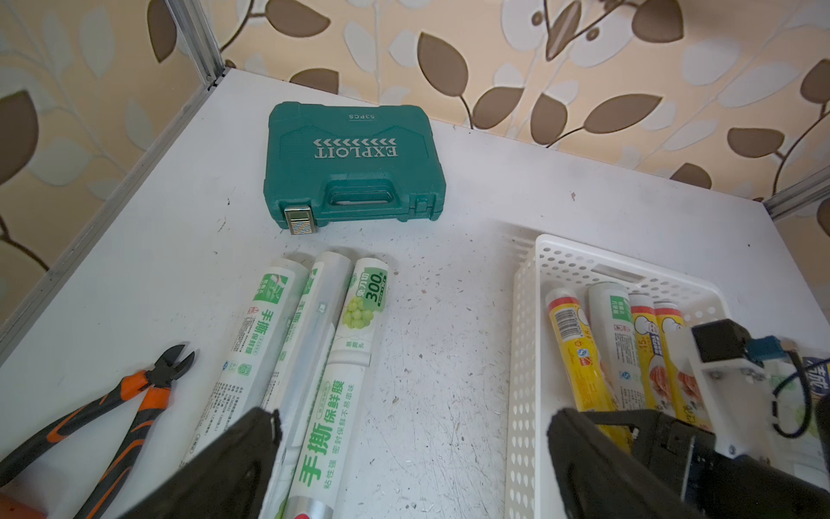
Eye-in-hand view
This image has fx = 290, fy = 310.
[request] Could you tell me the width of the green tool case (centimeters)? Digits only.
[reply] 23.9
[request] What's the z-distance of the green tool case from the camera (centimeters)? Digits only.
[reply] 40.3
